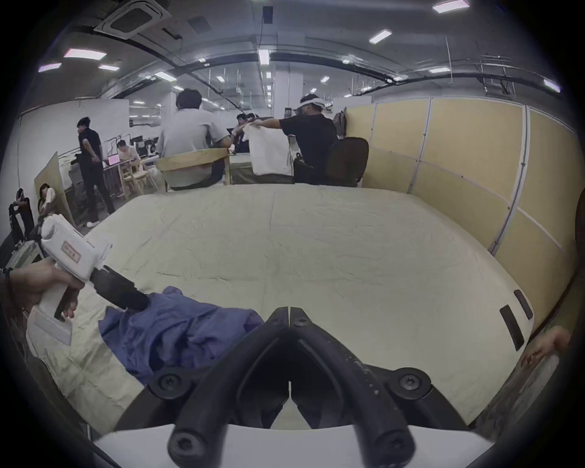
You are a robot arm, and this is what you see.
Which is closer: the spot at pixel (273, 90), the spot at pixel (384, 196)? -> The spot at pixel (384, 196).
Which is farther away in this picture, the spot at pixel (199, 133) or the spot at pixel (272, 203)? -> The spot at pixel (199, 133).
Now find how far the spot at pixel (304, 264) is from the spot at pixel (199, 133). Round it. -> About 108 cm.
